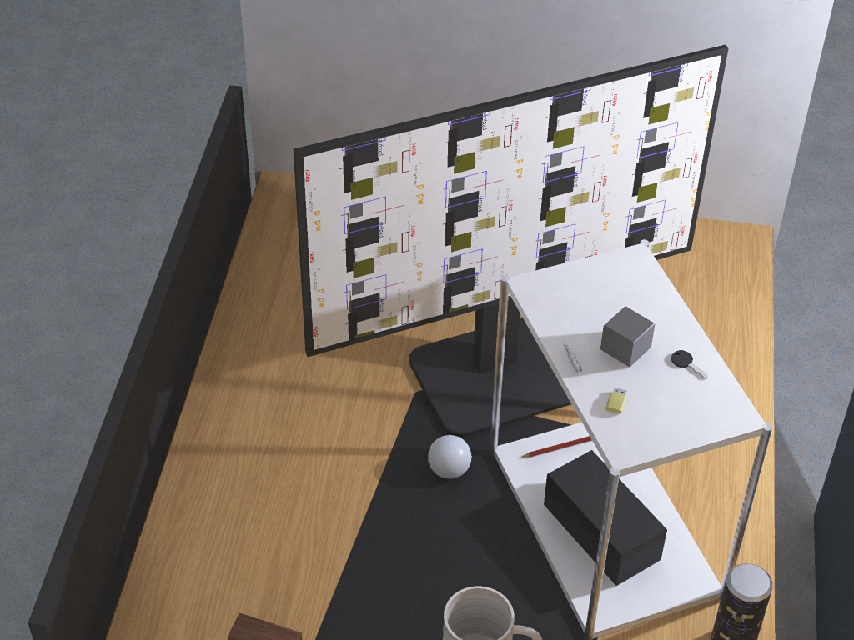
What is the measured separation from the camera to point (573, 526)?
6.579ft

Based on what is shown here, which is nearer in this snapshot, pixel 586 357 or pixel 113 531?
pixel 586 357

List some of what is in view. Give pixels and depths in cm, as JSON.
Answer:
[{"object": "key", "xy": [686, 362], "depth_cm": 179.8}]

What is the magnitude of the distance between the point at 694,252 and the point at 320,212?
74.7cm

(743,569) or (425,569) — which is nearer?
(743,569)

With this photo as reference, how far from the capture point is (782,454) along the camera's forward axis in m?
3.061

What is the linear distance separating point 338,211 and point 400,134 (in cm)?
12.2

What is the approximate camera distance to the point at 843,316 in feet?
10.884

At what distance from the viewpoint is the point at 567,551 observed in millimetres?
2007

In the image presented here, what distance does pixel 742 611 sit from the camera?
183.5cm

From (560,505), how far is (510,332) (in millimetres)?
277

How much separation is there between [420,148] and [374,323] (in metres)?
0.280

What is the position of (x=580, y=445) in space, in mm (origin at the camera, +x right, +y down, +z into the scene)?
(203, 167, 2125)

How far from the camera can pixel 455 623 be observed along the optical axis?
1.898 meters

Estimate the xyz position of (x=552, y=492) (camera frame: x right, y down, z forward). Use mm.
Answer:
(158, 218, 2018)

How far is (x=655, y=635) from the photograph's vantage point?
76.31 inches

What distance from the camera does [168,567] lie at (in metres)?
1.996

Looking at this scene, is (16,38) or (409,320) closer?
(409,320)
